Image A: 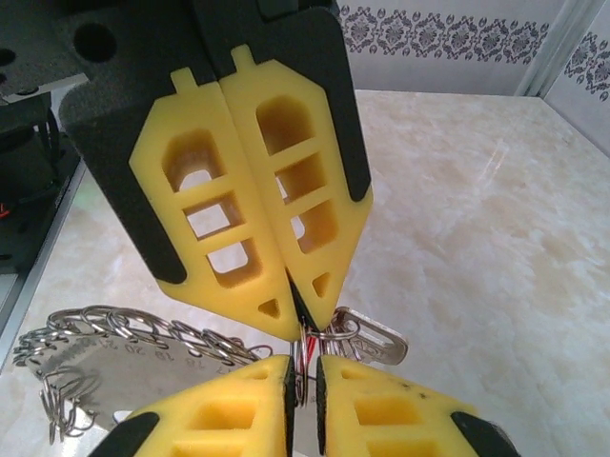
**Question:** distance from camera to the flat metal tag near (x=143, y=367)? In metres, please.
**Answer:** 0.119

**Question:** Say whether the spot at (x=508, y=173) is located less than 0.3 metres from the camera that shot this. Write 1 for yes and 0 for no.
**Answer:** 0

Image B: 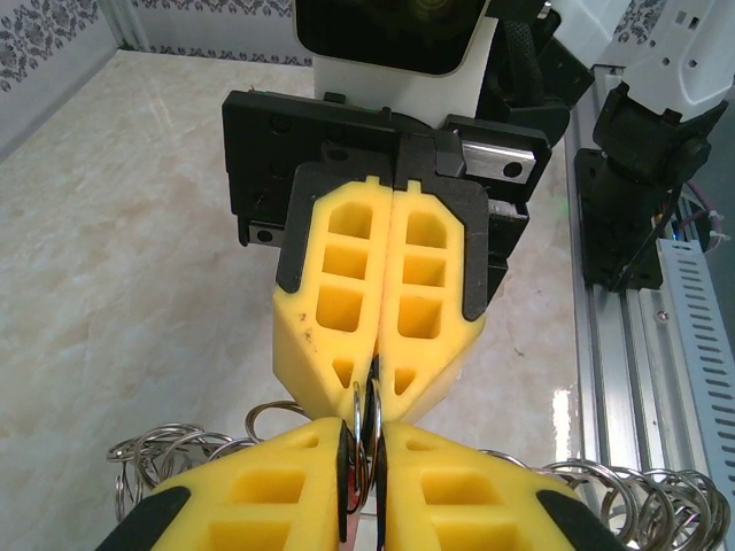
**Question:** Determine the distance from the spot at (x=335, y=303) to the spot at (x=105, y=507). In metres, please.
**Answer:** 0.332

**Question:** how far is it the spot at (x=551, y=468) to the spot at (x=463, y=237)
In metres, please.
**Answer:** 0.283

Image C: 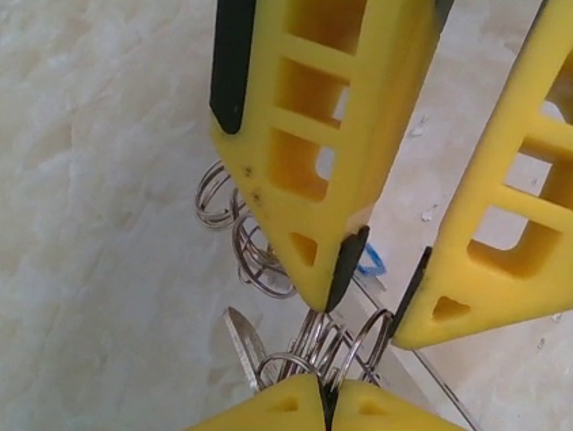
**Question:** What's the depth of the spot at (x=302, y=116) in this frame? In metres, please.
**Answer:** 0.080

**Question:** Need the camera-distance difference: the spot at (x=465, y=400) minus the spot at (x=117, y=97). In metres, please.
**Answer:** -0.127

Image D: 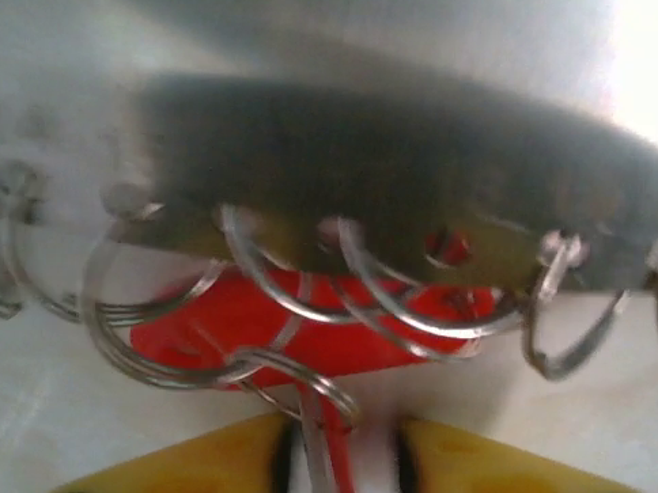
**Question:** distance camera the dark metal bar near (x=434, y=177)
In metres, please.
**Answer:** 0.054

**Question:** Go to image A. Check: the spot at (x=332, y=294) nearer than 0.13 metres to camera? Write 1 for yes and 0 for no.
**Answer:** 1

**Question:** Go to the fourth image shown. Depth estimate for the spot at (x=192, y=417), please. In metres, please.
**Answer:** 0.093

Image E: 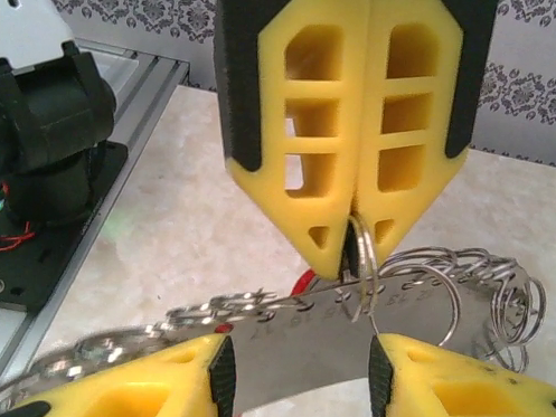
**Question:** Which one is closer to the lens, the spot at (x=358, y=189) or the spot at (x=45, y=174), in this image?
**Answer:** spot at (x=358, y=189)

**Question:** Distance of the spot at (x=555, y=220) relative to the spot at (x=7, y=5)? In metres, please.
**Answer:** 0.591

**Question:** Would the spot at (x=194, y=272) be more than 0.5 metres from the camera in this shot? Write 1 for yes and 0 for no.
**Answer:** 0

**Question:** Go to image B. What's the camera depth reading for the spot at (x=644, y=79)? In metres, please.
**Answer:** 0.352

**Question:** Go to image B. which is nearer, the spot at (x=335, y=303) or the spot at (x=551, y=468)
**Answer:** spot at (x=335, y=303)

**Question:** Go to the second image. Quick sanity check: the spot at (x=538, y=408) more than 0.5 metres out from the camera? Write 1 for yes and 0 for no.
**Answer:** 0

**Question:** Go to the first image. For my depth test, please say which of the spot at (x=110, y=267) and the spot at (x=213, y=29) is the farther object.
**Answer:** spot at (x=110, y=267)

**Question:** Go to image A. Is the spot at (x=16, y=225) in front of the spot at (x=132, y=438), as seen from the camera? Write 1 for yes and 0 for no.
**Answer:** 0

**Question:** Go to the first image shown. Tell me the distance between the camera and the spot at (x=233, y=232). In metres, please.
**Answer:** 0.077

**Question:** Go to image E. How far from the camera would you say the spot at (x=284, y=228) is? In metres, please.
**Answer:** 0.092

